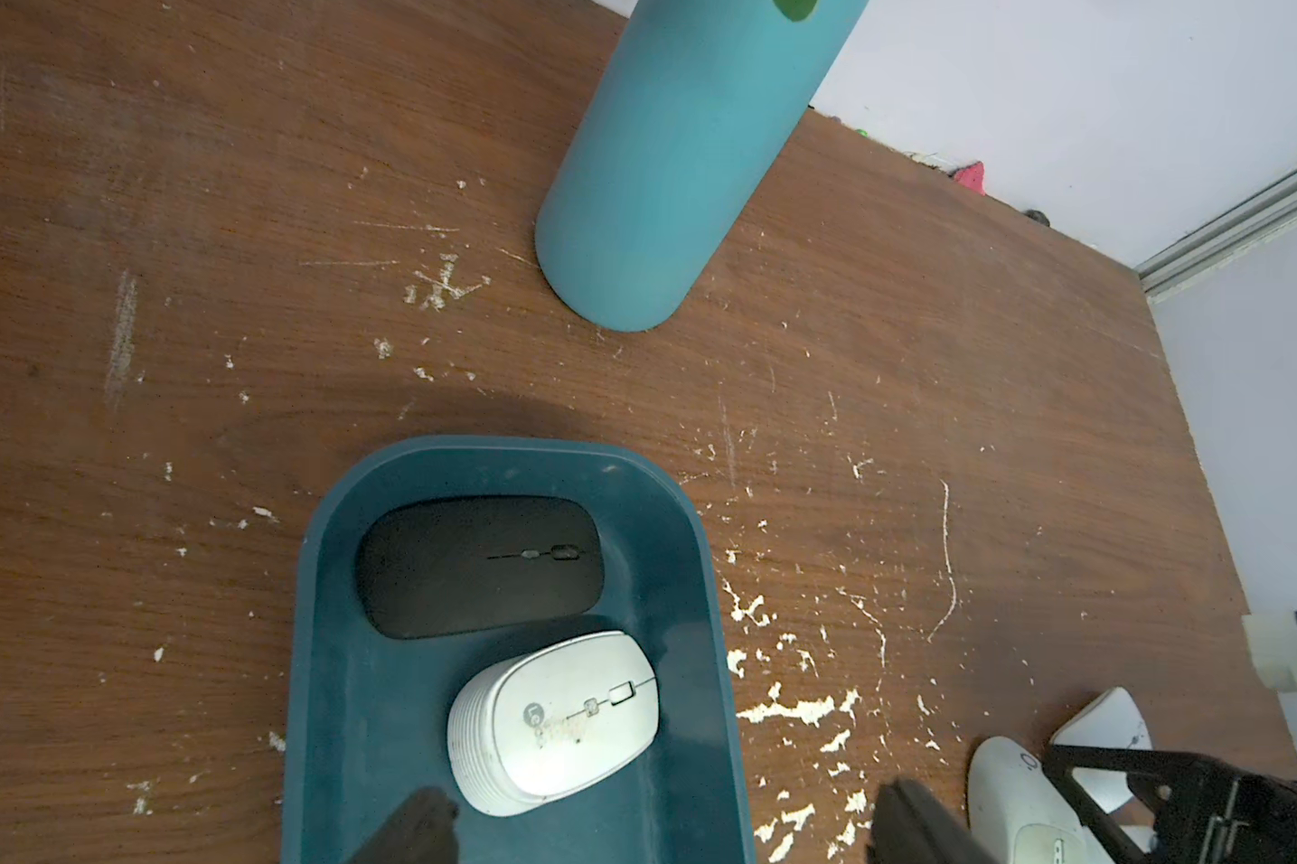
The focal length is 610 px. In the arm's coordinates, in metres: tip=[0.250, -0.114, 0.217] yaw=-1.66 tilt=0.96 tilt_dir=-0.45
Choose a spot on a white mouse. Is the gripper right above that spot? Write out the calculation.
White mouse: at (553, 717)
Where the gripper would land: (438, 775)
Gap right in the picture ≈ 0.037 m
Gap up in the picture ≈ 0.020 m
Picture right, in the arm's axes = (cos(yaw), sin(yaw)) = (cos(-1.66), sin(-1.66)) = (-0.089, -0.996)
Picture up, in the arm's axes = (-sin(yaw), cos(yaw)) = (0.996, -0.089)
Move = gap right × picture right + gap up × picture up = 0.037 × (-0.089, -0.996) + 0.020 × (0.996, -0.089) = (0.017, -0.039) m
Target = tip + move = (0.250, -0.114) + (0.017, -0.039) = (0.267, -0.153) m
Length of the move = √(0.017² + (-0.039)²) = 0.043 m
Lined up (within 0.02 m)? 0.043 ≥ 0.02, so no
